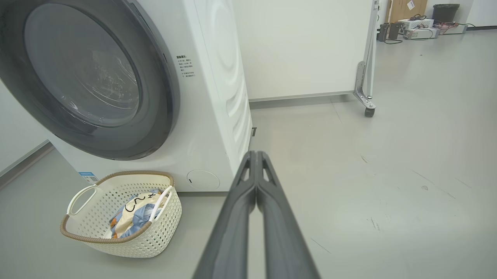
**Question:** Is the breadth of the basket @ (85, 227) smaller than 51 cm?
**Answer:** Yep

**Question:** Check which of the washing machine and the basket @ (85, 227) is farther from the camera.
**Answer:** The basket

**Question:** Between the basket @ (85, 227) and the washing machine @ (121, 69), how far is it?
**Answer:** 45.8 cm

